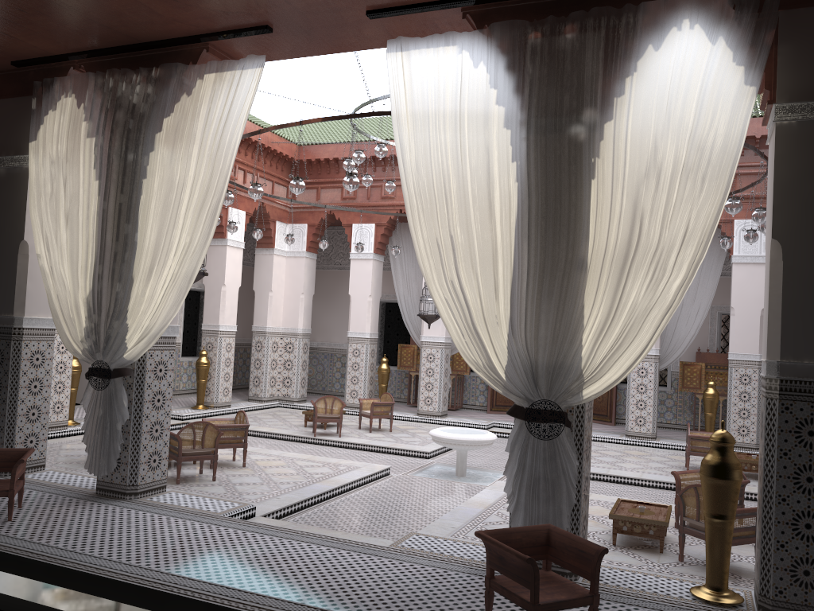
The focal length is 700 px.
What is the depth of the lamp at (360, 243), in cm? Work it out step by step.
Endpoints: (360, 210), (360, 253)
Physical span ≈ 35.2 cm
Span in pixels = 253 - 210 = 43 px
Distance from the camera = focal length · physical span / span in pixels = 700 · 35.2 / 43 = 573.0 cm
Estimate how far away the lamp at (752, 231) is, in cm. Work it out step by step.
Endpoints: (752, 188), (751, 245)
Physical span ≈ 33.4 cm
Span in pixels = √((752 - 751)² + (245 - 188)²) = 57 px
Distance from the camera = focal length · physical span / span in pixels = 700 · 33.4 / 57 = 410.2 cm
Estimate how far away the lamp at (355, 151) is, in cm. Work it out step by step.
Endpoints: (353, 111), (360, 165)
Physical span ≈ 32.3 cm
Span in pixels = √((360 - 353)² + (165 - 111)²) = 54 px
Distance from the camera = focal length · physical span / span in pixels = 700 · 32.3 / 54 = 418.7 cm
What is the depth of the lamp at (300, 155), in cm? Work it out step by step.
Endpoints: (303, 124), (291, 194)
Physical span ≈ 33.9 cm
Span in pixels = √((303 - 291)² + (194 - 124)²) = 71 px
Distance from the camera = focal length · physical span / span in pixels = 700 · 33.9 / 71 = 334.2 cm
